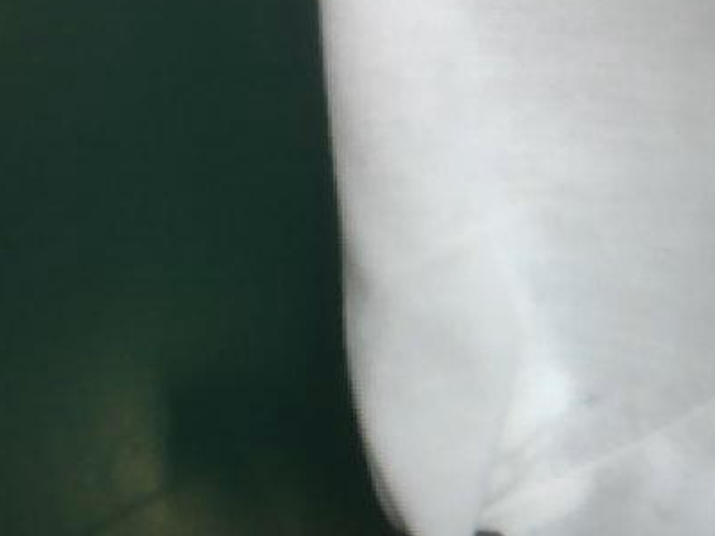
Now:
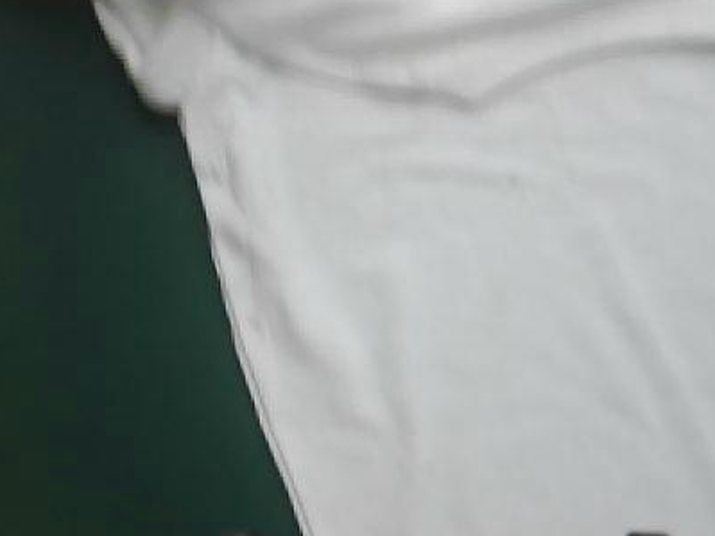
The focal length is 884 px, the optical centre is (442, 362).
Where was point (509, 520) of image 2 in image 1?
out of view
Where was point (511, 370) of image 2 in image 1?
out of view
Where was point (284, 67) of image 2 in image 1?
out of view
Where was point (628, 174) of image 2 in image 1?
out of view
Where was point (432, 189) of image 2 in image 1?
out of view
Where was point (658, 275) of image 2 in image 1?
out of view
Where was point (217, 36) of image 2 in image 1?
out of view
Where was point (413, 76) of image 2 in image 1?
out of view
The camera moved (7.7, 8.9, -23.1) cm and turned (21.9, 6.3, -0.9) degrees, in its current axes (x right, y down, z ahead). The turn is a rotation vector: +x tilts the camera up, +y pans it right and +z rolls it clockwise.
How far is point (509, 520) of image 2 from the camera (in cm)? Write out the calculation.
Same point in image 1: out of view, so can't triangulate
Depth by eye ≈ 34.4 cm
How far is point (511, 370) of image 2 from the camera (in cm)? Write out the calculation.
Same point in image 1: out of view, so can't triangulate
Depth by eye ≈ 35.7 cm
